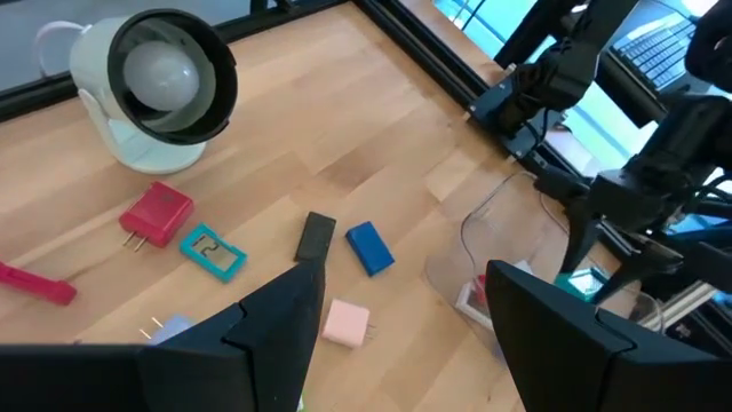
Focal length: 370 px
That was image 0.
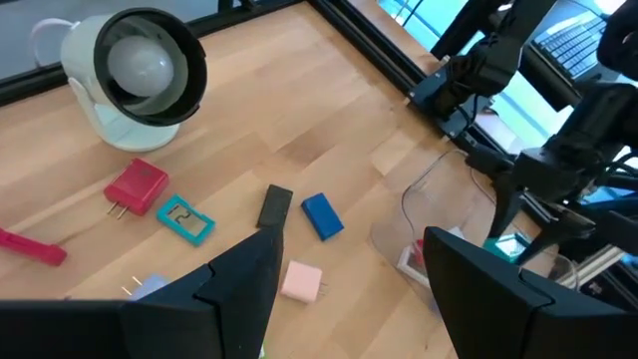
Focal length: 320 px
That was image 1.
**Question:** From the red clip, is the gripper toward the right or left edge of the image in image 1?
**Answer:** right

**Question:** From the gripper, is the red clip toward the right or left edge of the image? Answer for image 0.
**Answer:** left

